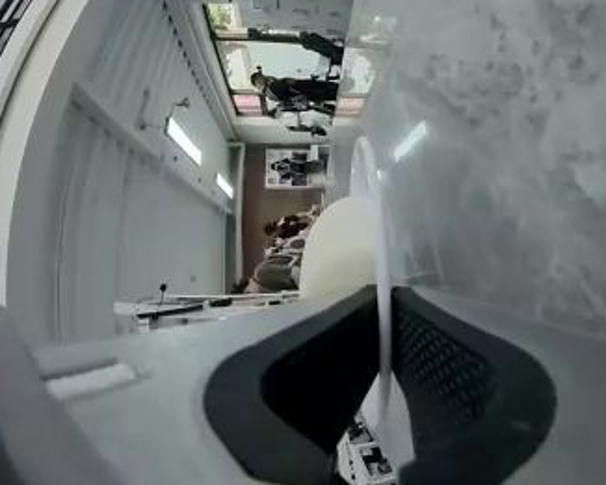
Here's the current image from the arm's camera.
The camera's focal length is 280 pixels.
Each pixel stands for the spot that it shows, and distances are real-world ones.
Straight-line distance, pixel column 569, row 218 to pixel column 257, row 145: 5.924 metres.
Relative to the camera, pixel column 530, row 136 sits at a depth of 0.078 metres.
The depth gap between pixel column 569, row 218 and the farther pixel column 396, row 56 is 0.135 metres.
Depth comparison of pixel column 257, row 145 and pixel column 506, row 136: the farther is pixel column 257, row 145.
Along the camera's viewing axis, pixel column 197, row 39 is 3.579 metres out.
